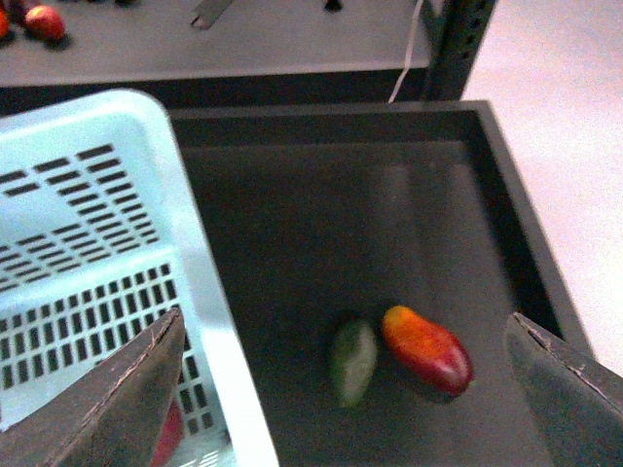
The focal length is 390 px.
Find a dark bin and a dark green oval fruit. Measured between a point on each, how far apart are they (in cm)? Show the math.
Dark bin: pixel (507, 195), depth ~ 55.9 cm
Dark green oval fruit: pixel (352, 361), depth ~ 44.9 cm
Difference across the image ~ 31.3 cm
Depth difference = 55.9 - 44.9 = 11.0 cm
Straight-line distance = sqrt(difference across the image**2 + depth difference**2) = sqrt(31.3**2 + 11.0**2) = 33.2 cm
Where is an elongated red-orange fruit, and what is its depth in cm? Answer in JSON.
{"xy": [426, 349], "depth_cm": 45.1}
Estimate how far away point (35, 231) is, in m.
0.319
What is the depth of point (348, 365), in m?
0.448
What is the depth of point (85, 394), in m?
0.068
